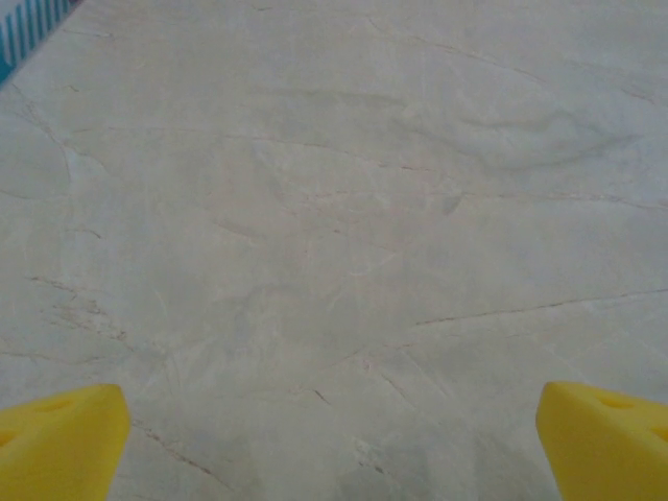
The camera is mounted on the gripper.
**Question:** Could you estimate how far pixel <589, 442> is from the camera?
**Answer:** roughly 77 millimetres

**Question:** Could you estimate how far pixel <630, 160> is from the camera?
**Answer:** roughly 167 millimetres

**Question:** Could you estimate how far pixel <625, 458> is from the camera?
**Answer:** roughly 68 millimetres

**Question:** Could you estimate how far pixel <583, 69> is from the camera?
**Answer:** roughly 196 millimetres

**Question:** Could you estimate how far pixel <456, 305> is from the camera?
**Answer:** roughly 144 millimetres

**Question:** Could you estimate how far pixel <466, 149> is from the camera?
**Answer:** roughly 179 millimetres

